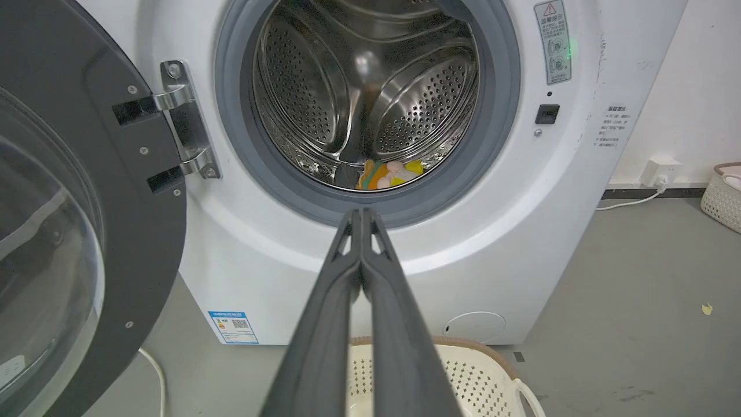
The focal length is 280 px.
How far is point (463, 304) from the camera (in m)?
0.483
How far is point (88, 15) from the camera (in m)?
0.224
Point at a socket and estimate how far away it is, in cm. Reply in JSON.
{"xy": [662, 165], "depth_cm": 89.1}
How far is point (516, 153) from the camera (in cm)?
34.7
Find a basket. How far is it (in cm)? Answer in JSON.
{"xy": [487, 386], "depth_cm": 43.7}
